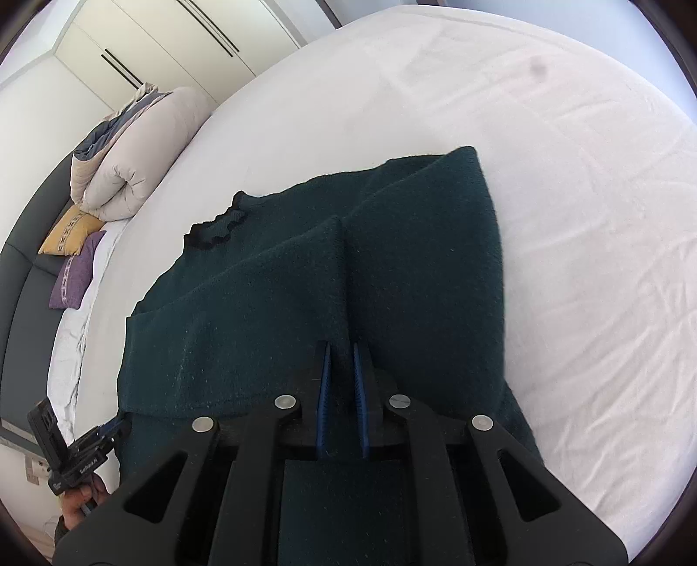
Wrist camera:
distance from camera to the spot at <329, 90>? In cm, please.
roughly 32.5 centimeters
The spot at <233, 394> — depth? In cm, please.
roughly 14.6 centimeters
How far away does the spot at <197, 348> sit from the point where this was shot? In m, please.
roughly 0.179 meters
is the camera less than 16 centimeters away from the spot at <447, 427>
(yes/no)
yes
